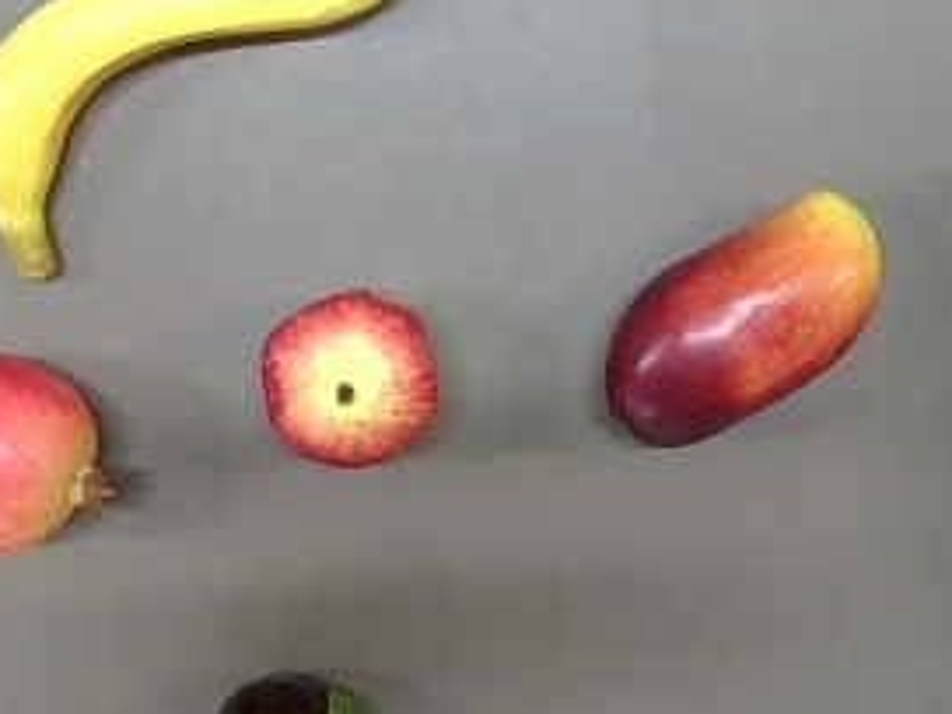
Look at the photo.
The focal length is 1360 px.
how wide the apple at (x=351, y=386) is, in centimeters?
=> 6.4 centimeters
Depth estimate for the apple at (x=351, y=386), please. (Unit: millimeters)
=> 497 millimeters
